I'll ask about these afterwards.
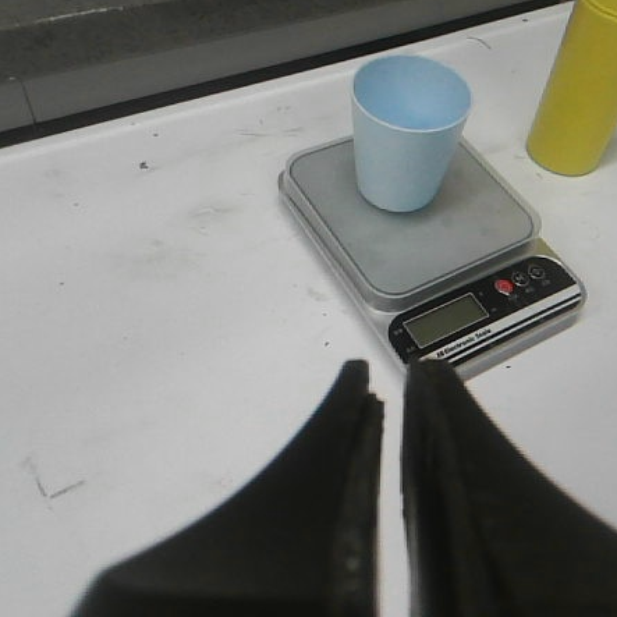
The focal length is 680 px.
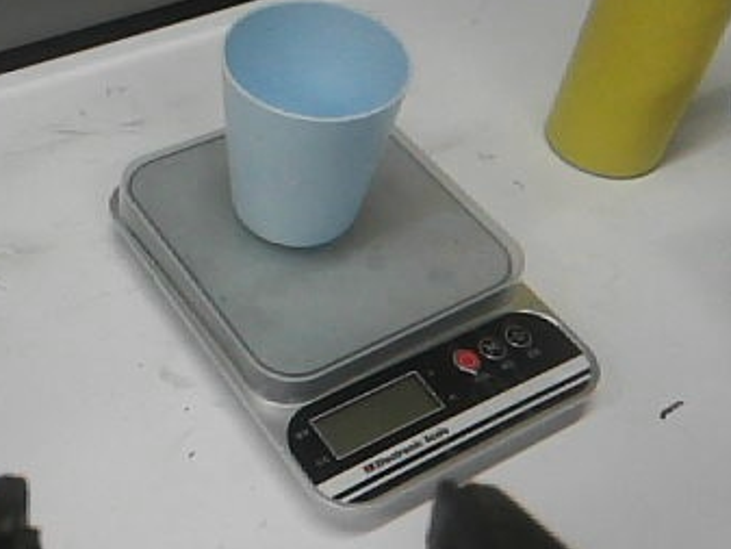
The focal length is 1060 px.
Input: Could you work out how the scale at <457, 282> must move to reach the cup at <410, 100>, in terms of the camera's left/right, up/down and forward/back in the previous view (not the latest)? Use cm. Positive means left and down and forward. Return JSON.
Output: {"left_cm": 3.1, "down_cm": -12.0, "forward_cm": 0.7}
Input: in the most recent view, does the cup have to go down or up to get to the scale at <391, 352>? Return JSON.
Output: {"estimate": "down"}
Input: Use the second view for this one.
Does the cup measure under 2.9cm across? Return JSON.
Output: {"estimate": false}
